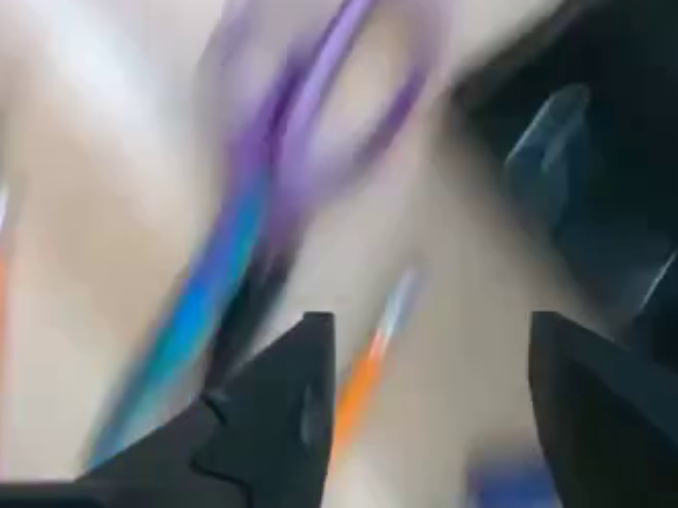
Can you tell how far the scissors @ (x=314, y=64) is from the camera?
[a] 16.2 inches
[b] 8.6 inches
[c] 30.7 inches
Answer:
[b] 8.6 inches
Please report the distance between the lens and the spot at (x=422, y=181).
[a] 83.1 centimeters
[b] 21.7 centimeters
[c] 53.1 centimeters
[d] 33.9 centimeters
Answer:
[b] 21.7 centimeters
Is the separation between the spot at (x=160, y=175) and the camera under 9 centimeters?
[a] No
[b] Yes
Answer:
[a] No
